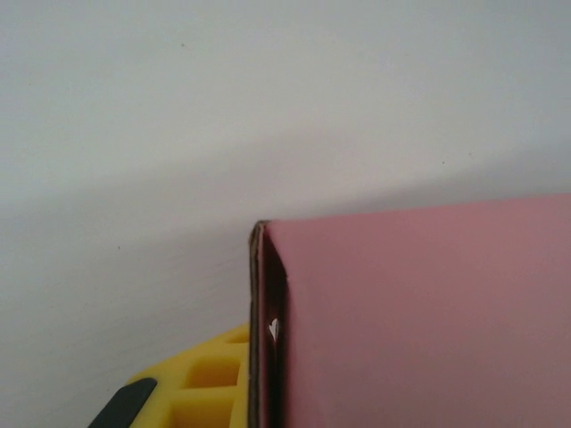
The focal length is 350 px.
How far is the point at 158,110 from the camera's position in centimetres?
19.6

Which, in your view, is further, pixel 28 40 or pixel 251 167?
pixel 28 40

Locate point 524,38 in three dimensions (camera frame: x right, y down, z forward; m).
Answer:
(0.188, -0.137, 0.270)

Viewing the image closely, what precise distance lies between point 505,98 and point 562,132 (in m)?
0.039

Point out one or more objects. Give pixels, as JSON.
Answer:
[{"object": "upright pink wall", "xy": [419, 312]}]

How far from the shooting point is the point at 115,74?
211mm

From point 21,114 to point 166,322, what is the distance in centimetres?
14.6

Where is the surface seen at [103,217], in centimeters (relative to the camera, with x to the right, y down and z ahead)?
(-7.9, 0.1, 15.4)

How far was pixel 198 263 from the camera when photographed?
0.144m

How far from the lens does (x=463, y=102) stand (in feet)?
0.719

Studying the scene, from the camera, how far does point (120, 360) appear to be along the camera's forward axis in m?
0.121

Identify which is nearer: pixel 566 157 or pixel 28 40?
pixel 566 157

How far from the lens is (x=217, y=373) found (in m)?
0.071

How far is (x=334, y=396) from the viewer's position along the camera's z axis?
6.2 centimetres

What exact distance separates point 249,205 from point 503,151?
14.8 cm

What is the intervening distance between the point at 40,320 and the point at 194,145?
102 mm

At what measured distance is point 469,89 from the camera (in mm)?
227

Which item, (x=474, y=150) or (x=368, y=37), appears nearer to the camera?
(x=474, y=150)
